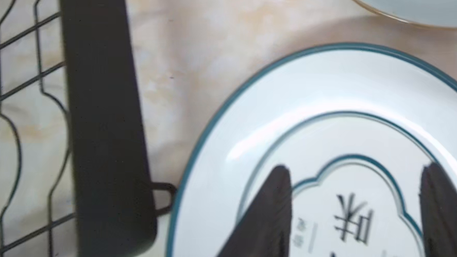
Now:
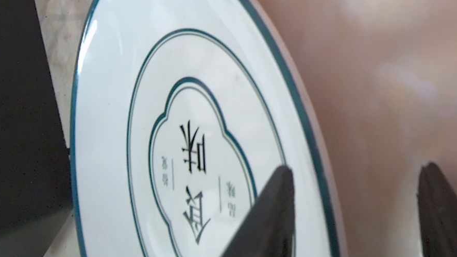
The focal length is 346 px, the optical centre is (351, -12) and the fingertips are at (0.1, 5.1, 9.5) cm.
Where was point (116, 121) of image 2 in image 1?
[240, 170]
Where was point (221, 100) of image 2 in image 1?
[404, 186]
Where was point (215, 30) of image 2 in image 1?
[416, 130]
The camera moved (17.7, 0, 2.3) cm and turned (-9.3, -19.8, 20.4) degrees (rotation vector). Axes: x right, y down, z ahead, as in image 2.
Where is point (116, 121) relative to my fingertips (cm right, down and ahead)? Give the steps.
Match in image 1: (240, 170)
Lens distortion: small
Without the rotation = (240, 170) rotated by (9.3, 19.8, -20.4) degrees = (418, 106)
Shift in x = 418 - 116 = 302 px
Pixels from centre = 418 - 351 = 67 px
Depth = (focal length * move right - pixels from centre * move ahead) / shift = (346 * 17.7 - 67 * 2.3) / 302 = (6124.2 - 154.1) / 302 = 5970.1 / 302 = 19.8 cm
Right of the camera: about -13.5 cm
Down from the camera: about 7.1 cm
From the fingertips = (right, down, depth) - fingertips = (-13.5, 7.1, 19.8) - (0.1, 5.1, 9.5) = (-13.6, 2.0, 10.3) cm
Would the fingertips close on that exact spot? no
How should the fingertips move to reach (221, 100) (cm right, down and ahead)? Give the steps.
Match in image 1: (404, 186)
Lens distortion: small
Without the rotation = (404, 186) rotated by (9.3, 19.8, -20.4) degrees = (592, 87)
Shift in x = 592 - 221 = 371 px
Pixels from centre = 592 - 351 = 241 px
Depth = (focal length * move right - pixels from centre * move ahead) / shift = (346 * 17.7 - 241 * 2.3) / 371 = (6124.2 - 554.3) / 371 = 5569.9 / 371 = 15.0 cm
Right of the camera: about -5.6 cm
Down from the camera: about 4.5 cm
From the fingertips = (right, down, depth) - fingertips = (-5.6, 4.5, 15.0) - (0.1, 5.1, 9.5) = (-5.7, -0.6, 5.5) cm
Would the fingertips close on that exact spot? no
